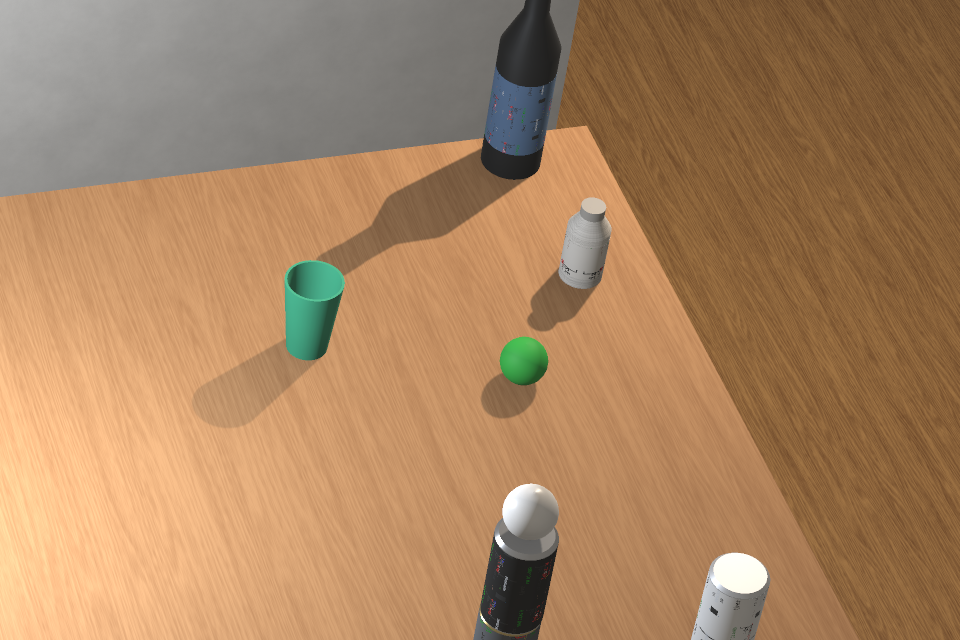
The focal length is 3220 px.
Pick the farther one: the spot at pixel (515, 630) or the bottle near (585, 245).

My answer is the bottle near (585, 245).

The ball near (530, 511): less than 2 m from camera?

no

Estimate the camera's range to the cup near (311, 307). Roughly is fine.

Roughly 3.7 m.

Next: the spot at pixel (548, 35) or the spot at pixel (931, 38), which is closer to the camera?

The closer one is the spot at pixel (548, 35).

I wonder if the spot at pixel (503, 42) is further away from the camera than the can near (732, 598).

yes

